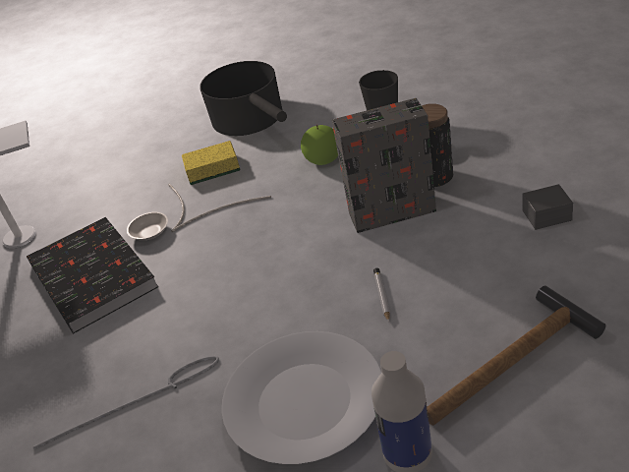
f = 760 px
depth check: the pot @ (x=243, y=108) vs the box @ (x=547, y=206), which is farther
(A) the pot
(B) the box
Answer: A
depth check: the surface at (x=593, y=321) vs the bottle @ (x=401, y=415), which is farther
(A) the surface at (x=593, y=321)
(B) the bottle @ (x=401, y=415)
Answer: A
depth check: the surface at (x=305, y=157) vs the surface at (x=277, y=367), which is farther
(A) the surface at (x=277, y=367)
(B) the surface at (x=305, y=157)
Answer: B
